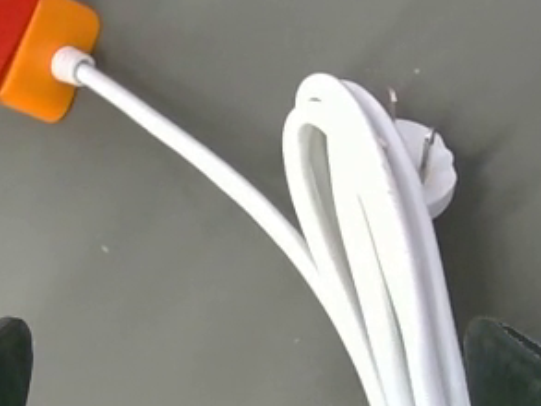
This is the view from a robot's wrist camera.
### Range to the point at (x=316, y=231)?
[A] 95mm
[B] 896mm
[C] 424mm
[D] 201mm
[D] 201mm

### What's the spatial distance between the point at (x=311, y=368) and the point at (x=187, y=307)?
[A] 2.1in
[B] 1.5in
[A] 2.1in

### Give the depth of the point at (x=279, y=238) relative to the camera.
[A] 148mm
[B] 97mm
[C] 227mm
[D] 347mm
[C] 227mm

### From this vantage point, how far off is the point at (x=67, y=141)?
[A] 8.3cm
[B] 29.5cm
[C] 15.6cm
[B] 29.5cm

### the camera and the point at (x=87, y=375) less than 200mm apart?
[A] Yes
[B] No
[B] No

